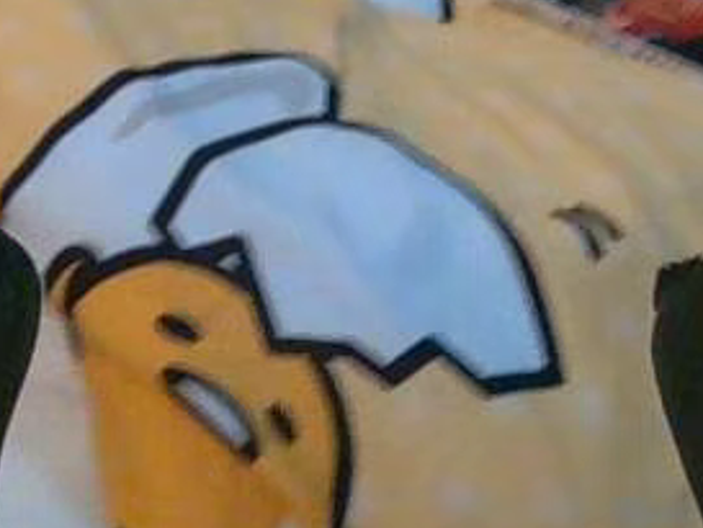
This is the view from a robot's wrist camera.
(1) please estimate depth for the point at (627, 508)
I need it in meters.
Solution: It's about 0.291 m away.
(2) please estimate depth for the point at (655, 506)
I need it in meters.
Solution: It's about 0.294 m away.
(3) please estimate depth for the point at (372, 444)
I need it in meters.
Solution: It's about 0.281 m away.
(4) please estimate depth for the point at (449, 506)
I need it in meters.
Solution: It's about 0.280 m away.
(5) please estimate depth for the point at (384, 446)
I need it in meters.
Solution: It's about 0.282 m away.
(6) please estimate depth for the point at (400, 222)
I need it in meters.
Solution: It's about 0.315 m away.
